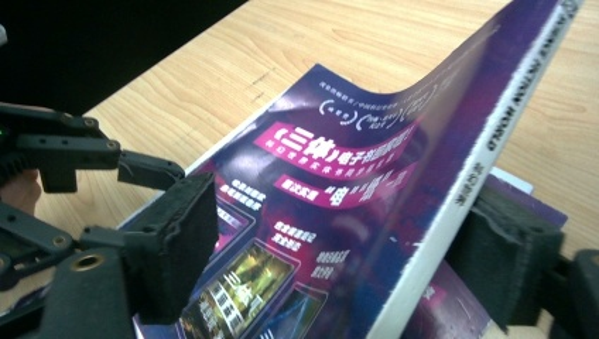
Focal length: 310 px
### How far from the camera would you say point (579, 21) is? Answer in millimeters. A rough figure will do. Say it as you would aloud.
Two hundred fifty-eight millimetres.

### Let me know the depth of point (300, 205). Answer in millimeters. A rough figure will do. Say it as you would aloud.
One hundred eighty-one millimetres.

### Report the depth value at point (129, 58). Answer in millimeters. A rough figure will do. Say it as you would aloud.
One thousand two hundred ten millimetres.

